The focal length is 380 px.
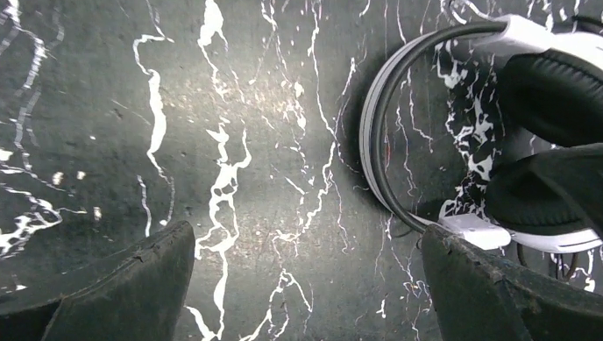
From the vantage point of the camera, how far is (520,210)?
10.59 inches

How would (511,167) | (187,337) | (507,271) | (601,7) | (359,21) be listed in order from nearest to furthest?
(507,271) → (187,337) → (359,21) → (511,167) → (601,7)

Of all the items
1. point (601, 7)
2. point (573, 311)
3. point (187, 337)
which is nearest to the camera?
point (573, 311)

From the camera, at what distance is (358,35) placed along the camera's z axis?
275 millimetres

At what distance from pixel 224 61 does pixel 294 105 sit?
0.05 meters

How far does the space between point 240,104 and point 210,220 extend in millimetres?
78

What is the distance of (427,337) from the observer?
319 millimetres

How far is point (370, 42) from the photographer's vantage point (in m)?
0.28

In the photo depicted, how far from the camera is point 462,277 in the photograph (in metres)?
0.11

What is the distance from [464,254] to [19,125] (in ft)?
0.75

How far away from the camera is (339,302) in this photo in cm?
28.6

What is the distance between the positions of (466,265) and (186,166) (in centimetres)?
18.3

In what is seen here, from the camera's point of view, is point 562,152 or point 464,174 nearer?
point 562,152

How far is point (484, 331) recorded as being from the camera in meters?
0.09

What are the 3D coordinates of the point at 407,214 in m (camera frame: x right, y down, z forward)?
(0.079, 0.033, 0.277)

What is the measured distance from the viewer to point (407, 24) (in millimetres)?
288

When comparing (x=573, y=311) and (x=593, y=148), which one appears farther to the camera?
(x=593, y=148)

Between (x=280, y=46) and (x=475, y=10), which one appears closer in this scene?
(x=280, y=46)

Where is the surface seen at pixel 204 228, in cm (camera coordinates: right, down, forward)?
(-6.3, 3.8, 24.7)

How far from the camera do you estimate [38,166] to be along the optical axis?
213 mm

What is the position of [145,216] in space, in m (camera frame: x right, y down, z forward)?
(-0.096, 0.028, 0.234)

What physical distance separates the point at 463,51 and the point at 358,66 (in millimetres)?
99

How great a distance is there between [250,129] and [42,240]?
0.449 ft
